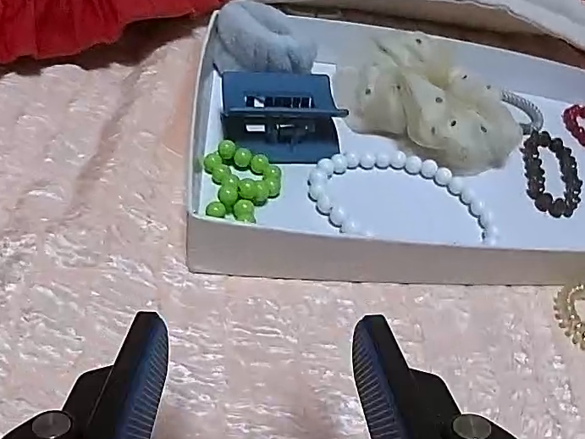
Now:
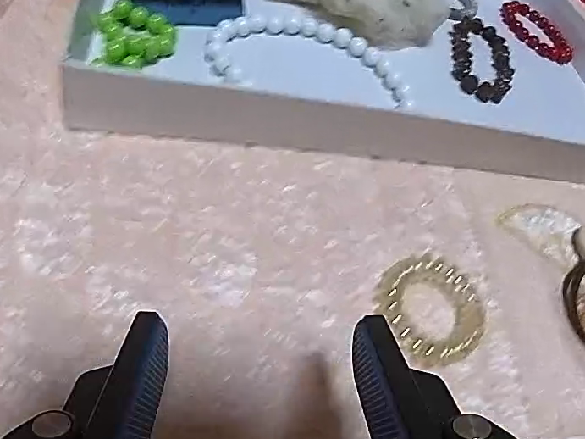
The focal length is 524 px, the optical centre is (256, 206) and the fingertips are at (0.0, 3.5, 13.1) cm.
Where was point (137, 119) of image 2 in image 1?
[255, 263]
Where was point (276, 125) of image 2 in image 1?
[381, 265]
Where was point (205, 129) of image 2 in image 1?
[317, 270]
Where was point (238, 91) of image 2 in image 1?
[351, 239]
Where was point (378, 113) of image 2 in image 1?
[474, 250]
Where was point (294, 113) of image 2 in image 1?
[398, 254]
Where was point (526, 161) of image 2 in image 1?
out of view
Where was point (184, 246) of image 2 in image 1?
[310, 383]
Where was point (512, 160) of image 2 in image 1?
out of view
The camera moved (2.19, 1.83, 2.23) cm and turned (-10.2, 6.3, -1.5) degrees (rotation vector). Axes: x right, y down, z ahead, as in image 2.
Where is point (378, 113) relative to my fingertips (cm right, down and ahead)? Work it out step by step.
Same point in image 1: (474, 250)
Lens distortion: too large to triangulate
Estimated depth ≈ 19.5 cm
Right of the camera ≈ 4.7 cm
Down from the camera ≈ -3.6 cm
From the fingertips = (right, down, depth) − fingertips = (4.7, -3.6, 19.5) − (0.0, 3.5, 13.1) = (4.7, -7.1, 6.4) cm
Between the fingers? no
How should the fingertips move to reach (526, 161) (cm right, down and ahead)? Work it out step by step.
Same point in image 1: out of view, so can't triangulate
Estimated depth ≈ 22.5 cm
Right of the camera ≈ 12.8 cm
Down from the camera ≈ -2.2 cm
From the fingertips = (right, down, depth) − fingertips = (12.8, -2.2, 22.5) − (0.0, 3.5, 13.1) = (12.8, -5.7, 9.4) cm
Between the fingers? no
